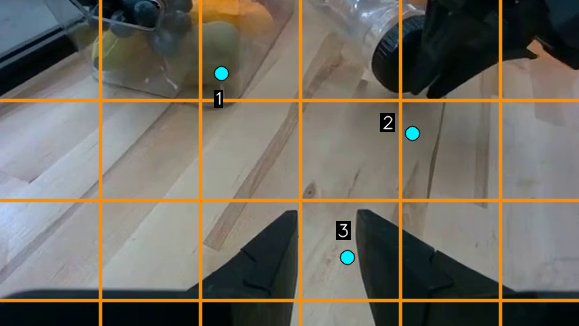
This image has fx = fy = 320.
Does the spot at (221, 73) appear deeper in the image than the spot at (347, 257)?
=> yes
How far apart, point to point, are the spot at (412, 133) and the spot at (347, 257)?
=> ~13.7 centimeters
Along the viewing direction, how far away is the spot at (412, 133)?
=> ~28.4 centimeters
